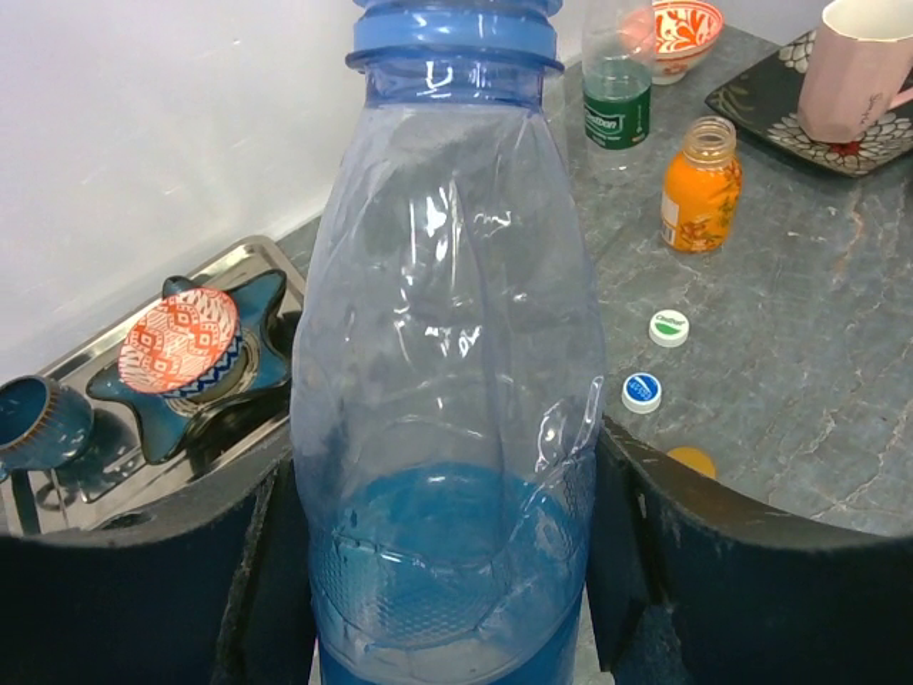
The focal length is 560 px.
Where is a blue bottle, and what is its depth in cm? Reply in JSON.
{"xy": [448, 384], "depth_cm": 8.5}
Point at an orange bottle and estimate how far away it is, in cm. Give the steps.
Pixel: (702, 189)
Edge pixels: (692, 251), (714, 117)
Span in the image = sqrt((714 - 692)^2 + (251 - 117)^2) = 136 px
True span: about 11.7 cm
Distance = focal length * true span / span in the image = 560 * 11.7 / 136 = 48.2 cm
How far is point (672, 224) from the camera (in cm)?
51.0
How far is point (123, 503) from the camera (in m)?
0.504
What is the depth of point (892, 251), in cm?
48.2
